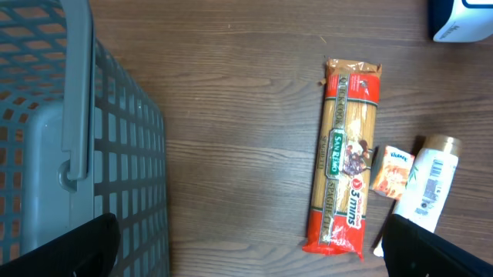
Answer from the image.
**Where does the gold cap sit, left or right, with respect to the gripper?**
right

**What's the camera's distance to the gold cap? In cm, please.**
about 36.9 centimeters

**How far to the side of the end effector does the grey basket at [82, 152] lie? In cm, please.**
10.4 centimeters to the left

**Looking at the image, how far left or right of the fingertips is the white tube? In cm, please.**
26.2 centimeters to the right

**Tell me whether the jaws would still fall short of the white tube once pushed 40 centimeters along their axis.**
no

